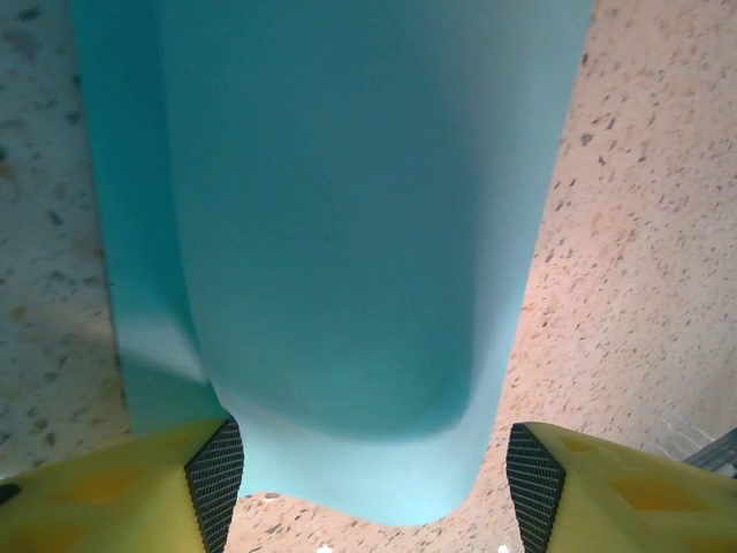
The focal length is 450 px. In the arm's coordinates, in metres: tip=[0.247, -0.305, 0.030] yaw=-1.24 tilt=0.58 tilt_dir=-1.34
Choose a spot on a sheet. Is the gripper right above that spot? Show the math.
Sheet: pixel (346, 230)
Where the gripper would land: (330, 385)
Offset right in the image ≈ 0.006 m
Offset up in the image ≈ 0.038 m
Image right, in the arm's axes = (cos(yaw), sin(yaw)) = (cos(-1.24), sin(-1.24)) = (0.325, -0.946)
Image up, in the arm's axes = (-sin(yaw), cos(yaw)) = (0.946, 0.325)
Move = offset right · image right + offset up · image up = 0.006 · (0.325, -0.946) + 0.038 · (0.946, 0.325) = (0.038, 0.007) m
New position = tip + move = (0.247, -0.305) + (0.038, 0.007) = (0.285, -0.298) m
Distance to move = √(0.038² + 0.007²) = 0.039 m
Lined up (within 0.02 m)? 0.039 ≥ 0.02, so no
